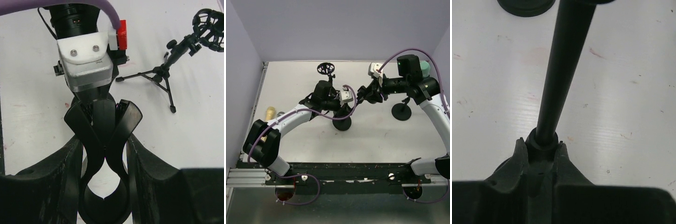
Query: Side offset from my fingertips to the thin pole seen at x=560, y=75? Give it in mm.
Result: right 9 mm
